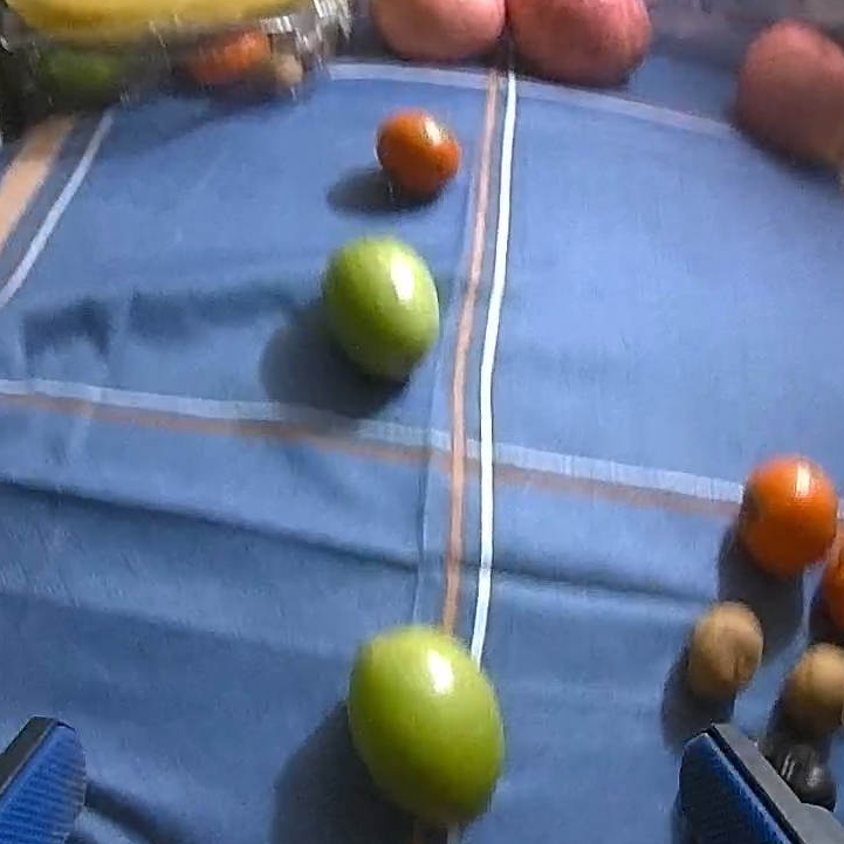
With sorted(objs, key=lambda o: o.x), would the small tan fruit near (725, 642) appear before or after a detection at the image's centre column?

after

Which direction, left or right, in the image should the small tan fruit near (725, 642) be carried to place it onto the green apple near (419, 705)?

left

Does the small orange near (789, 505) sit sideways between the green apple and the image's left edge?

no

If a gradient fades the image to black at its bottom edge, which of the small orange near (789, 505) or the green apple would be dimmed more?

the green apple

